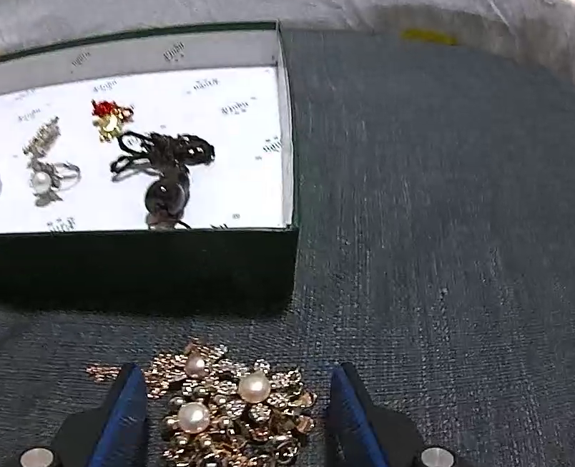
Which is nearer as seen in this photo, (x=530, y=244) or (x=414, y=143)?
(x=530, y=244)

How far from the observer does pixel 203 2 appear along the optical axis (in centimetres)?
44.1

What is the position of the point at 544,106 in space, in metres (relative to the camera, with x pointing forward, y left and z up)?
(0.317, -0.219, 0.109)

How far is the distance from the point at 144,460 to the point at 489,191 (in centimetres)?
20.6

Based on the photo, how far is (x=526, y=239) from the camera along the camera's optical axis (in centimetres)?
19.4

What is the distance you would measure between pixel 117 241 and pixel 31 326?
0.055 metres

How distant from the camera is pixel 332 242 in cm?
18.6

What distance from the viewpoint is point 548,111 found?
1.017ft

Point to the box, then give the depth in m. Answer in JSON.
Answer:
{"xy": [40, 261], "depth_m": 0.142}

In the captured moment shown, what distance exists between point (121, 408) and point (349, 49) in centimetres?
35.7

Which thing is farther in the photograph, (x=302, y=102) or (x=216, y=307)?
(x=302, y=102)

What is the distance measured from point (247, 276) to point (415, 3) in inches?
16.93

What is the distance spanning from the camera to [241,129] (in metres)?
0.242

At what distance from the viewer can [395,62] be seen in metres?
0.353

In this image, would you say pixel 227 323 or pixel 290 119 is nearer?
pixel 227 323

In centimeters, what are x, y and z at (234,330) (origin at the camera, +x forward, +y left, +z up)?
(15.2, 1.8, -3.4)

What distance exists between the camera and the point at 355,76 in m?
0.322

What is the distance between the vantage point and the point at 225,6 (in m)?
0.443
